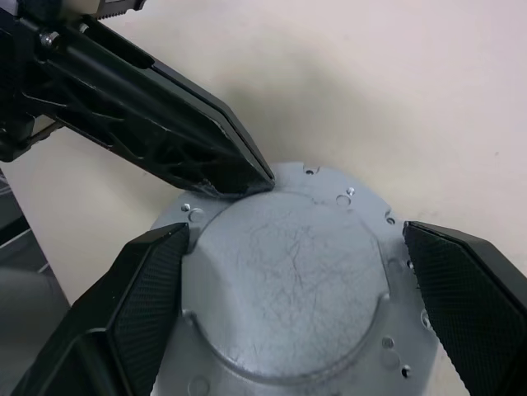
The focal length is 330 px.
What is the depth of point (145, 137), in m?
0.09
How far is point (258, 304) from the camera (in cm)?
8.5
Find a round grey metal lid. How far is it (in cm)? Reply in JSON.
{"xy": [302, 303], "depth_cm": 8.5}
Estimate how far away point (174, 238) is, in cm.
8.8
